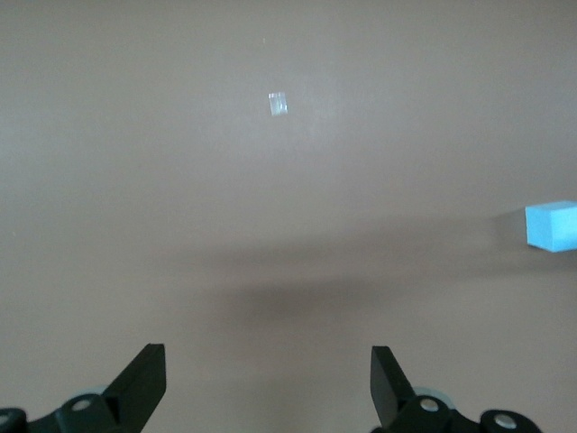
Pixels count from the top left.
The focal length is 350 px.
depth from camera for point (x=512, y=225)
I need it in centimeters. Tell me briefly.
I'd say 54.3 centimeters.
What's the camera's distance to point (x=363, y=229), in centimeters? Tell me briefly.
Depth: 54.8 centimeters.
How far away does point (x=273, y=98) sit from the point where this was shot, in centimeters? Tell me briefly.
Close to 51.6 centimeters.
